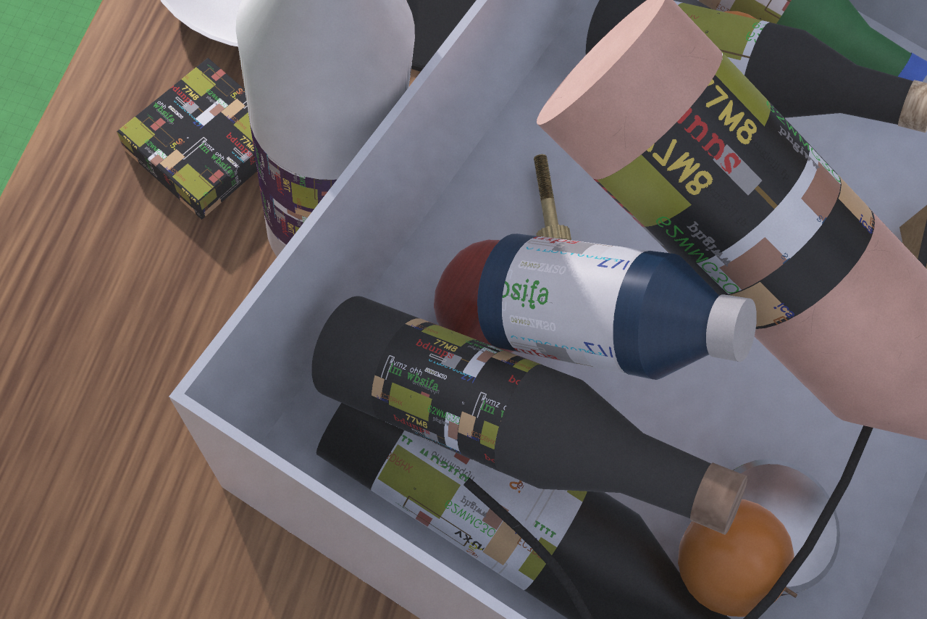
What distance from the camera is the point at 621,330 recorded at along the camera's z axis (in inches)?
18.78

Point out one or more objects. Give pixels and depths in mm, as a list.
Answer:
- bottle (607,307): 480 mm

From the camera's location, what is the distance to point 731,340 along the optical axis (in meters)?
0.464

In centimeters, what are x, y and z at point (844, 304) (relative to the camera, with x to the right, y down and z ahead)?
(18.7, -0.3, 50.1)

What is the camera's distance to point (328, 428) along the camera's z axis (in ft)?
1.969

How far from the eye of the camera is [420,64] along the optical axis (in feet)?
2.512

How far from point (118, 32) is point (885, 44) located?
22.67 inches

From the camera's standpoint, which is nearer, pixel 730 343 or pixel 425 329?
pixel 730 343

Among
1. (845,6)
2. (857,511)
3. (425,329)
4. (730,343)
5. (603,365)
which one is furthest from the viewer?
(845,6)

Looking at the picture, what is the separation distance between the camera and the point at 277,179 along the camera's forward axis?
58.1cm

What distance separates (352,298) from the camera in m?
0.569

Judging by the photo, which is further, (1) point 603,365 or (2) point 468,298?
(2) point 468,298

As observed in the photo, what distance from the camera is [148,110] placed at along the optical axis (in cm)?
70.5

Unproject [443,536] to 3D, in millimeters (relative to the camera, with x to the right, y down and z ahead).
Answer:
(-12, 136, 611)

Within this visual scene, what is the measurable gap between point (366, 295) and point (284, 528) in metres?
0.165

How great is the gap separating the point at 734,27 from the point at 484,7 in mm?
221

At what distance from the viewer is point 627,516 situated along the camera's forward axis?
1.980 ft

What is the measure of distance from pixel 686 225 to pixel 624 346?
6.9 cm
